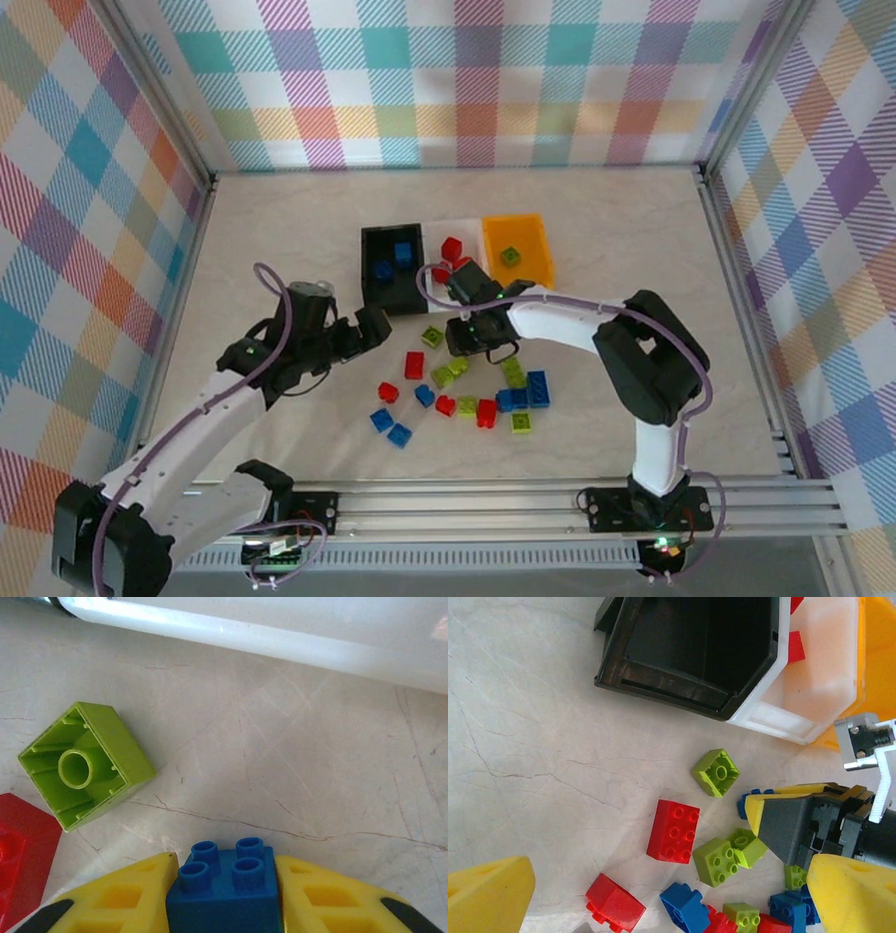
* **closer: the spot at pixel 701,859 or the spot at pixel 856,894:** spot at pixel 856,894
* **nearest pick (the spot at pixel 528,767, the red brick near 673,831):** spot at pixel 528,767
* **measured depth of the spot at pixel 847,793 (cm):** 21.4
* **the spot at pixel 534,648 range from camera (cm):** 19.1
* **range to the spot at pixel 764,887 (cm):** 30.5
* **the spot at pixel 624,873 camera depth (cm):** 22.0
